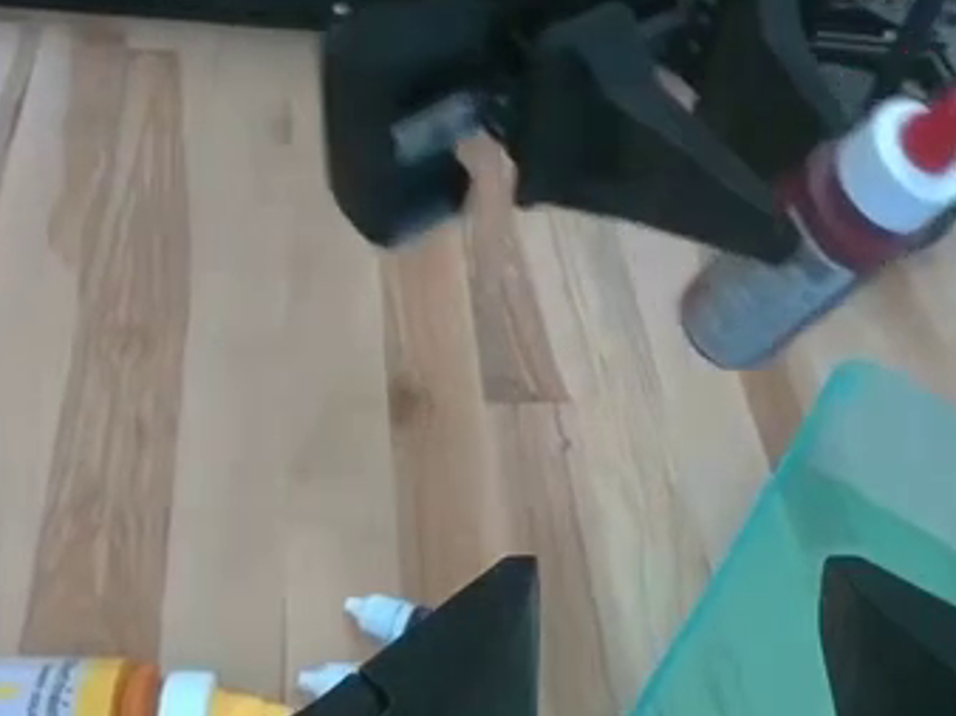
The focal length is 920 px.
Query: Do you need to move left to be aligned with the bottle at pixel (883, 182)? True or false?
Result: False
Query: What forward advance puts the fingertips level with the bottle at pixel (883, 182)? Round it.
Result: Looks like 5 inches.
